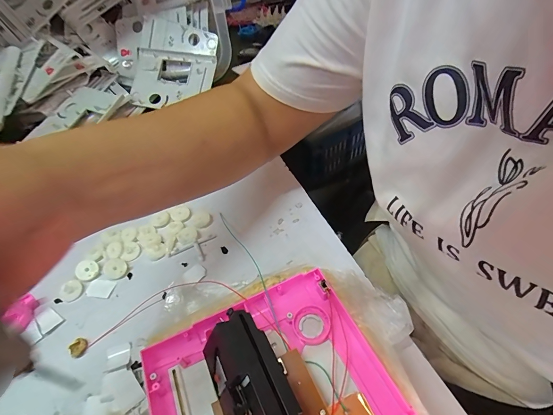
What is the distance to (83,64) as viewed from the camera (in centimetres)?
56.7

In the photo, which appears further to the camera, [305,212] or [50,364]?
[305,212]

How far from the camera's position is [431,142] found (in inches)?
8.98

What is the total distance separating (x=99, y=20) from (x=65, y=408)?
66.8 centimetres

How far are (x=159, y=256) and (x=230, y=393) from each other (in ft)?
0.660

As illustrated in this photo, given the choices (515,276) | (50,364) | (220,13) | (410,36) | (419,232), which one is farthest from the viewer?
(220,13)

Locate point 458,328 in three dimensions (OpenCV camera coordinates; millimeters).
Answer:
(175, 116, 302)

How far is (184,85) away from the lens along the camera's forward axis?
1.900 ft

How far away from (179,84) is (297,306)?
0.477 metres

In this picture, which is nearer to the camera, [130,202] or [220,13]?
[130,202]

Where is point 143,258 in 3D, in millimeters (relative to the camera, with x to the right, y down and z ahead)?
(-153, 59, 364)

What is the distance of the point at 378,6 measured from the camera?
0.224 metres

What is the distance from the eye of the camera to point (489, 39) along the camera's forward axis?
0.603 feet

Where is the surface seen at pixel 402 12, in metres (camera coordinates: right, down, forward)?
(0.087, -0.134, 0.217)

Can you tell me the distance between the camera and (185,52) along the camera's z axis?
0.591 meters

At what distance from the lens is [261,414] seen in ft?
0.638

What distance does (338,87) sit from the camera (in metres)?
0.288

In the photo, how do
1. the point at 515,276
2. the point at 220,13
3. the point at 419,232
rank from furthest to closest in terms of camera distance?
the point at 220,13 → the point at 419,232 → the point at 515,276

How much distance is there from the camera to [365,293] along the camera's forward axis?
27.9 cm

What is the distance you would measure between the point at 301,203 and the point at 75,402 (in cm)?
29.5

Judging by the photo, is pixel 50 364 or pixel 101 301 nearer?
pixel 50 364

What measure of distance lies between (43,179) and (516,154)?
258 mm

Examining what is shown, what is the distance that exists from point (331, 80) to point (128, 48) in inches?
20.13
